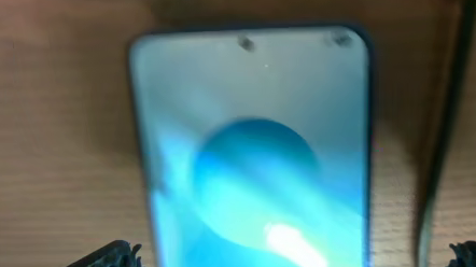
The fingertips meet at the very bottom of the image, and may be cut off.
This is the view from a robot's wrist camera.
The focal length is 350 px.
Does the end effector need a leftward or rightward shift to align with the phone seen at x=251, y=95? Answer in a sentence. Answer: Horizontally, the phone seen at x=251, y=95 is offset from the gripper to the left.
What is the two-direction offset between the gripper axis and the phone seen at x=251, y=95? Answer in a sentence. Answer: The sideways and vertical offset from the gripper's axis to the phone seen at x=251, y=95 is 12 mm to the left and 37 mm up.
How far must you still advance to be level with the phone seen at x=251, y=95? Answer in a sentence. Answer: The remaining forward travel before the fingers are even with the phone seen at x=251, y=95 is 33 mm.
